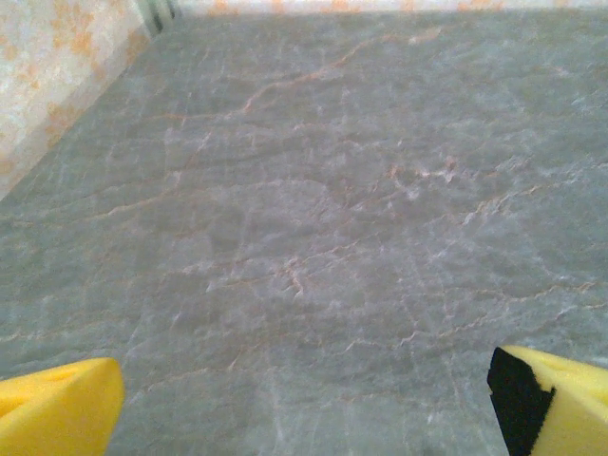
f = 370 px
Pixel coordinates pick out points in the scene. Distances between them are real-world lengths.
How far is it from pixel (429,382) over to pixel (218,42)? I'd say 35.3 centimeters.
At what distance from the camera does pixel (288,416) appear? Around 15.4 centimeters.
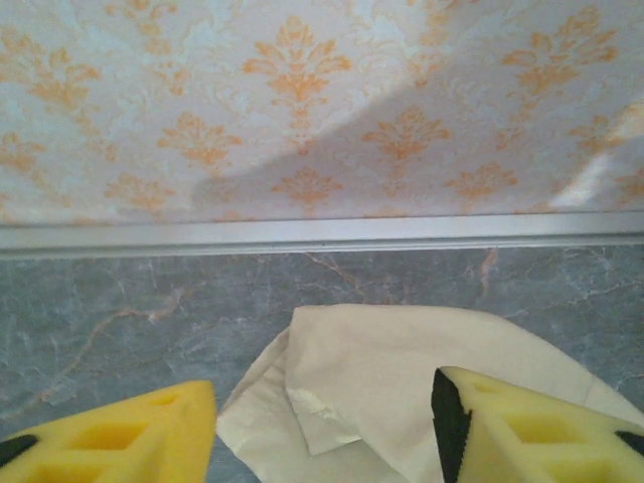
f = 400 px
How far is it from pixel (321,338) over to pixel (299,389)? I'd say 3.9 centimeters.
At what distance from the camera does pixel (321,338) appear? Around 27.4 centimeters.
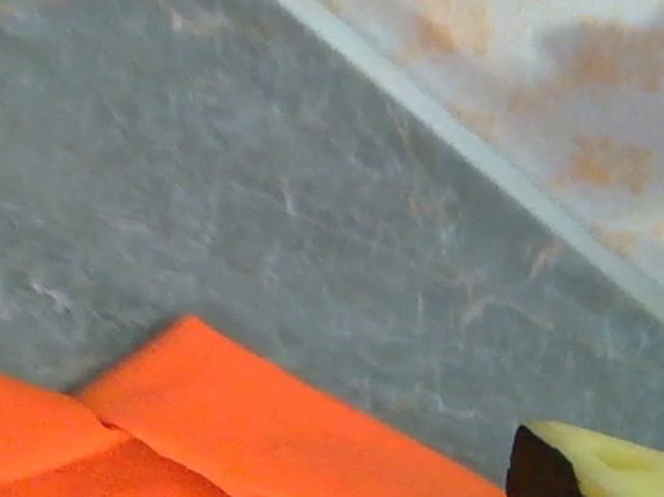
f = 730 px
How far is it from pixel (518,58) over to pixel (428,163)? I'd say 8.2 centimeters.
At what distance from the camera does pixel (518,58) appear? Around 44.5 centimeters.
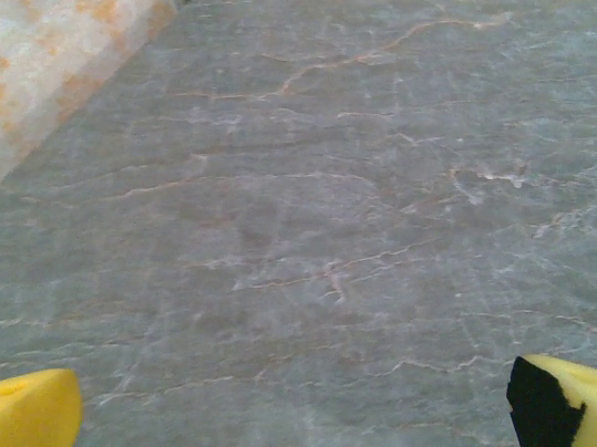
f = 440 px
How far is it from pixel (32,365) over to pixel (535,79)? I'd say 32.2 centimeters.
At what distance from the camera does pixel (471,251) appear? Around 20.0 centimeters.
